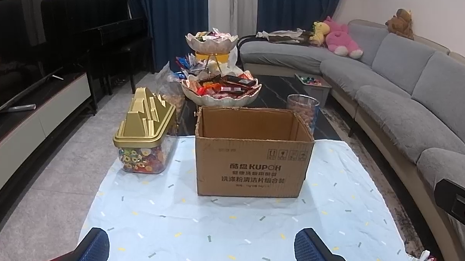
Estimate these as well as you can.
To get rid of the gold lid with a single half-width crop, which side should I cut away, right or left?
left
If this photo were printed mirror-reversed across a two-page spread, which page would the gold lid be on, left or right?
right
